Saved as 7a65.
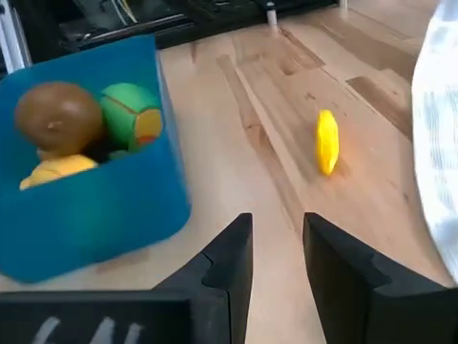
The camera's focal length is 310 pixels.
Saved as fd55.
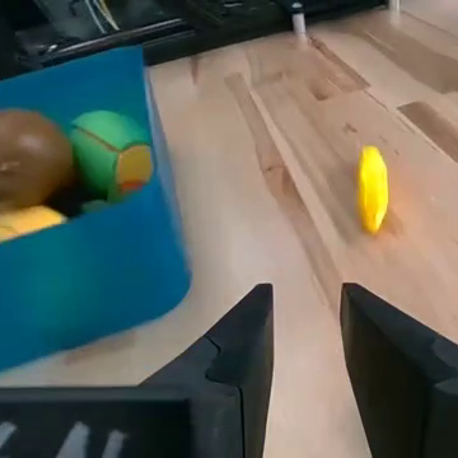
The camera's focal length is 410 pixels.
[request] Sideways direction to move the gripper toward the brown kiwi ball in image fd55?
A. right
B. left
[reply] B
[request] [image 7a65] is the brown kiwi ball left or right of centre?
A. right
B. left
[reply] B
